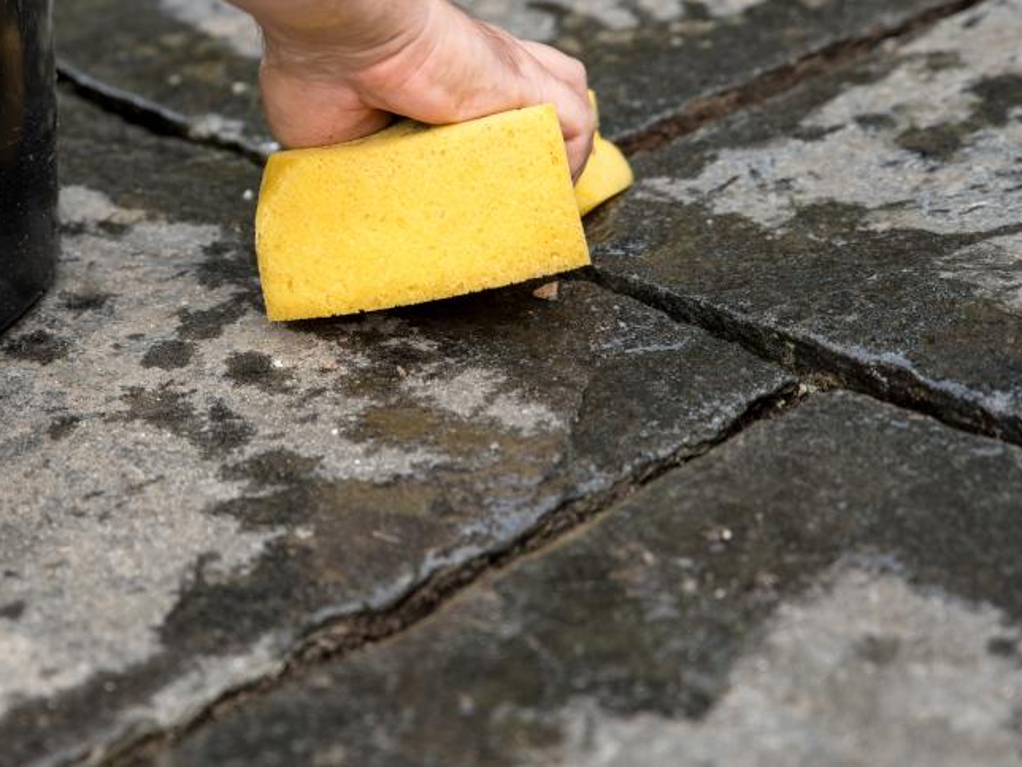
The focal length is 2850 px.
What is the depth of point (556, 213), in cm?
93.6
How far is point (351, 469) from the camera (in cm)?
88.7
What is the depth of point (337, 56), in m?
0.910
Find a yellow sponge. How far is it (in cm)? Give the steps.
Location: (416, 215)
Opposite edges: (257, 246), (627, 165)
Size in pixels = √((627 − 257)² + (246 − 165)²) = 379 px
Actual size ≈ 12.5 cm
Distance = focal length × actual size ÷ size in pixels = 2850 × 12.5 ÷ 379 = 94.0 cm
